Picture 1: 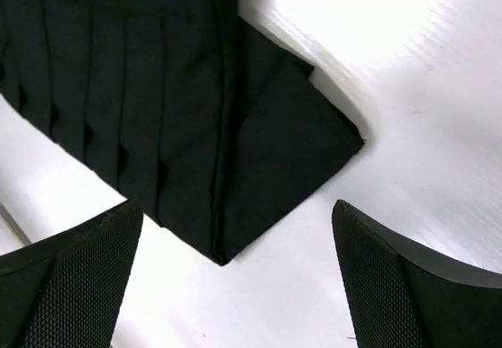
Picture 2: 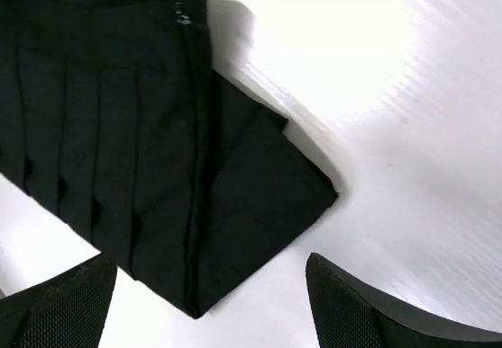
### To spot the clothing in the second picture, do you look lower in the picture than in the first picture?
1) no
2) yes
2

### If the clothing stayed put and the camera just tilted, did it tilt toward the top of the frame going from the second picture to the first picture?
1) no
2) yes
1

